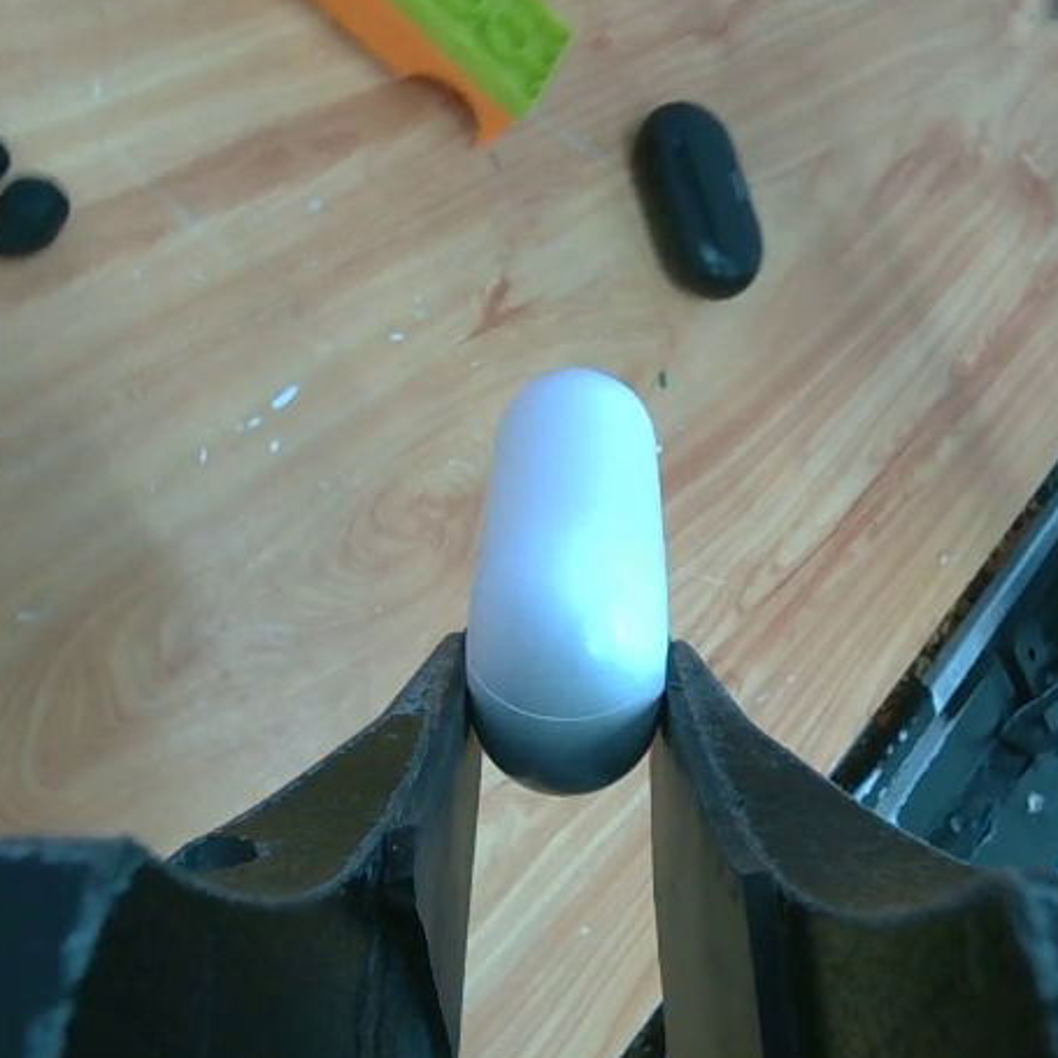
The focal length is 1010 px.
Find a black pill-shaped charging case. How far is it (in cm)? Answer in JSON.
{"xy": [694, 191], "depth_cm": 33.0}
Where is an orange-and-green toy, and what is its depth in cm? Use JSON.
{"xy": [461, 29], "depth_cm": 26.9}
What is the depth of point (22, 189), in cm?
21.5
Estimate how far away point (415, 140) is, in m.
0.290
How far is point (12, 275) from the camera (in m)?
0.221
